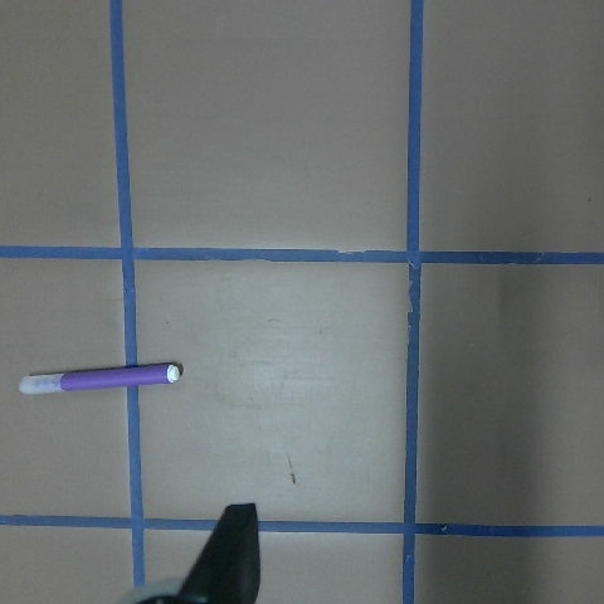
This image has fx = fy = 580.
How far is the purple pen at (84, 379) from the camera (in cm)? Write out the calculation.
Physical size: about 13.8 cm
Edges: (20, 385), (180, 372)
Size in the image = sqrt((180 - 20)^2 + (385 - 372)^2) = 161 px
Depth = focal length * physical size / size in the image = 580 * 13.8 / 161 = 49.7 cm
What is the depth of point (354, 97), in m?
0.47
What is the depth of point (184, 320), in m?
0.49
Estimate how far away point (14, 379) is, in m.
0.50
